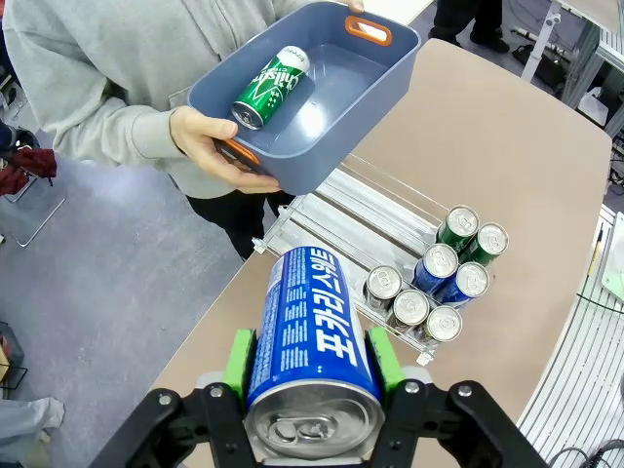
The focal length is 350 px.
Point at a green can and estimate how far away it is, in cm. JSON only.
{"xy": [455, 231], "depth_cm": 49.7}
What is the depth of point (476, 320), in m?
0.58
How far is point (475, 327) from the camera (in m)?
0.57
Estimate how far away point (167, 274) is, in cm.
163.1
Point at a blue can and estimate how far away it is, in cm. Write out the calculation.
Position in the image: (439, 263)
Edges: (420, 258), (448, 277)
Apparent span = √((448 − 420)² + (277 − 258)²) = 34 px
Real span ≈ 4.8 cm
Depth = focal length × real span / apparent span = 350 × 4.8 / 34 = 49.4 cm
